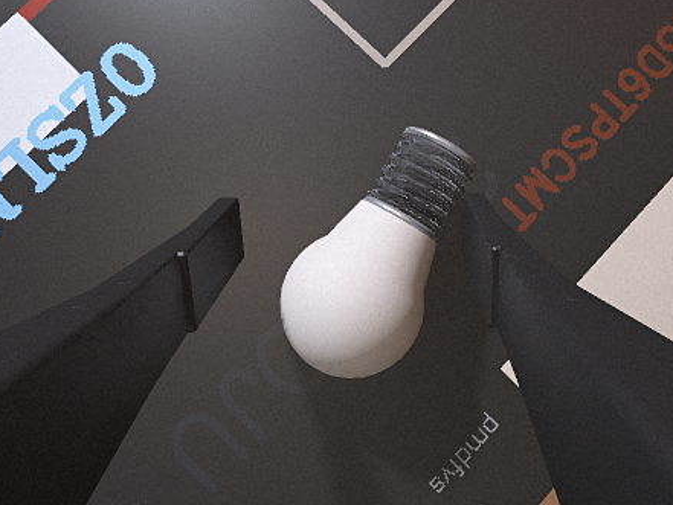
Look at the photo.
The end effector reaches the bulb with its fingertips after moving 0.7 cm right, 0.6 cm down and 1.2 cm back.
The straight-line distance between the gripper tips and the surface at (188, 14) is 10.0 cm.
